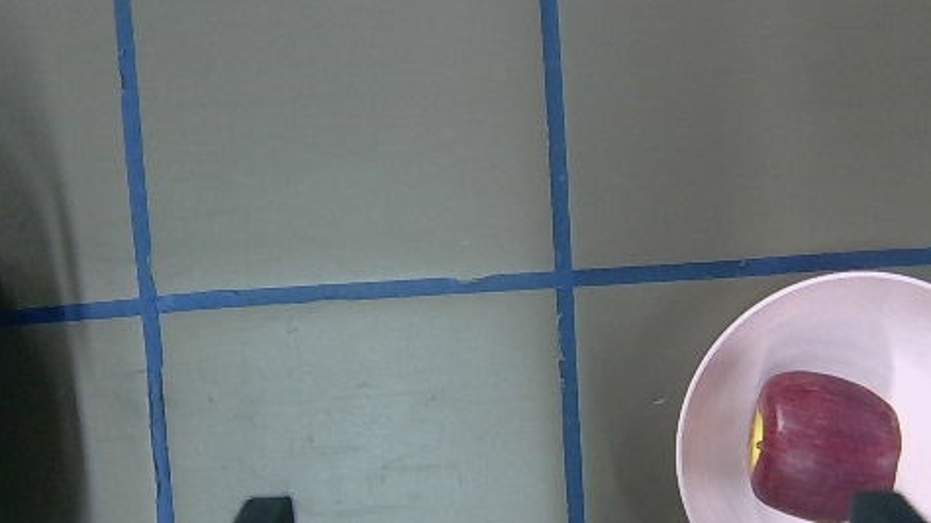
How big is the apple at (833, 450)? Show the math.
Actual span ~ 6.9 cm
Opposite edges: (752, 434), (896, 463)
Span in pixels = sqrt((896 - 752)**2 + (463 - 434)**2) = 147 px
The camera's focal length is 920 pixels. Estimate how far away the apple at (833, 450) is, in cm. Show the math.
Depth = focal length * actual span / span in pixels = 920 * 6.9 / 147 = 43.2 cm
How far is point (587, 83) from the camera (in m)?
0.515
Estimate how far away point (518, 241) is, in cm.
52.3
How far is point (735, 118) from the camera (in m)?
0.515
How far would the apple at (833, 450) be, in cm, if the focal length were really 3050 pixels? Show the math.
Depth = focal length * actual span / span in pixels = 3050 * 6.9 / 147 = 143.2 cm
